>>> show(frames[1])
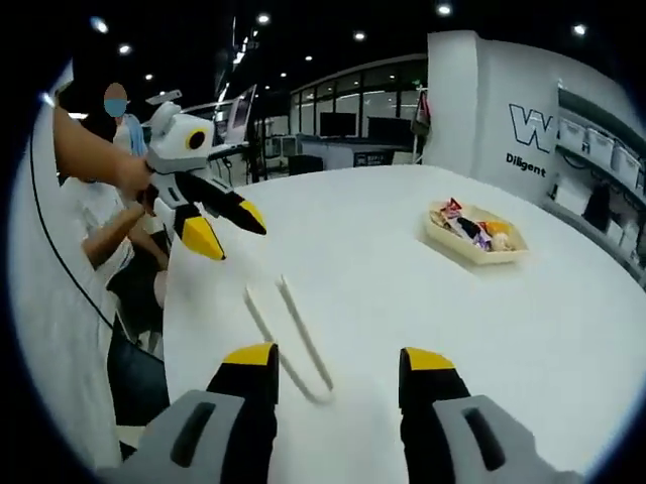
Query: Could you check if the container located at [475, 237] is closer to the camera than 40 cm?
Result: Yes.
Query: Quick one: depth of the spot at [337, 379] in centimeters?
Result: 14.1 cm.
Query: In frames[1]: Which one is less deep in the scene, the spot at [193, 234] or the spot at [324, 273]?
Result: The spot at [193, 234].
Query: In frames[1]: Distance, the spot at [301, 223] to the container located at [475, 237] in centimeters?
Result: 29.0 cm.
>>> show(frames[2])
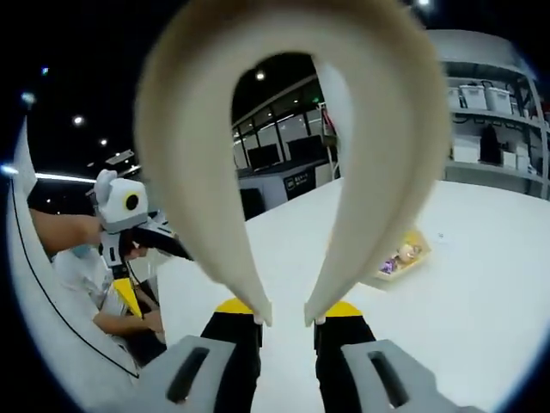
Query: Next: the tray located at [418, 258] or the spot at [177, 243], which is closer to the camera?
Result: The spot at [177, 243].
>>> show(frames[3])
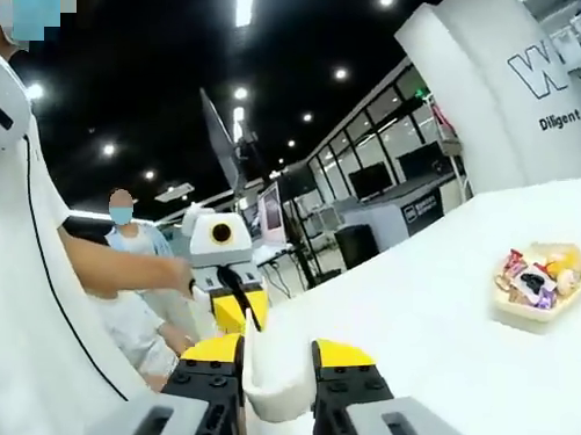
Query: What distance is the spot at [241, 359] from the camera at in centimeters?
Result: 8.6 cm.
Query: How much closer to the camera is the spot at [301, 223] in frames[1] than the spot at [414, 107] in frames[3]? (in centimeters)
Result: 282.0 cm.
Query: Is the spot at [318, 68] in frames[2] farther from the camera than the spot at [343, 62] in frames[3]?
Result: No.
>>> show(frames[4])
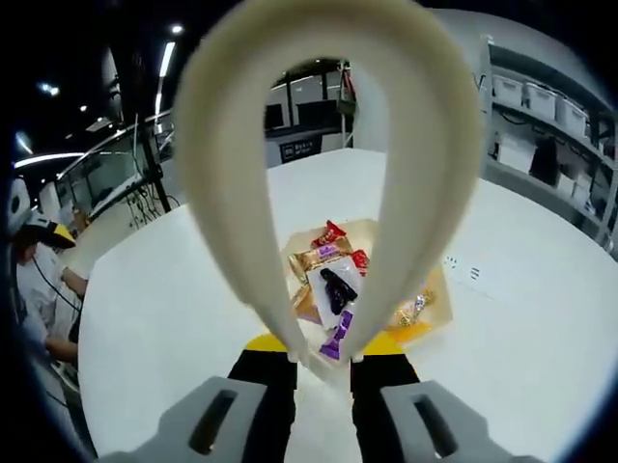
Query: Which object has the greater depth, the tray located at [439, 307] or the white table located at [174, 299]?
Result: The white table.
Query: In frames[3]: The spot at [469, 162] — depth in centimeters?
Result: 207.5 cm.
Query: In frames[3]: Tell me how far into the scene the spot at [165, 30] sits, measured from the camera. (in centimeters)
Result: 151.5 cm.
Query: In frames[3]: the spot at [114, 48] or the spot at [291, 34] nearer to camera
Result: The spot at [114, 48].
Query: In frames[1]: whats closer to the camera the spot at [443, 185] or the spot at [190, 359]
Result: The spot at [190, 359].
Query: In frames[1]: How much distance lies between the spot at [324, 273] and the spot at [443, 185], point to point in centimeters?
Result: 63.4 cm.
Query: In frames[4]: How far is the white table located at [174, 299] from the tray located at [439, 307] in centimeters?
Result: 33.1 cm.
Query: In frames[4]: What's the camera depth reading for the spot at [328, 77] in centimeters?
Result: 267.7 cm.
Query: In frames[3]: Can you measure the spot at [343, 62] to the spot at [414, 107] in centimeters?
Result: 127.5 cm.
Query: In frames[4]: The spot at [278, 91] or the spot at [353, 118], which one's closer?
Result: The spot at [353, 118].
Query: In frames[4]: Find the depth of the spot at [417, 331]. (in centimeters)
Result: 15.4 cm.
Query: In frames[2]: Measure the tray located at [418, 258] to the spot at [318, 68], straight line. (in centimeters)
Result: 306.7 cm.
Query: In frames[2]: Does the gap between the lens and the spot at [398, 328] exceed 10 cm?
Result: Yes.
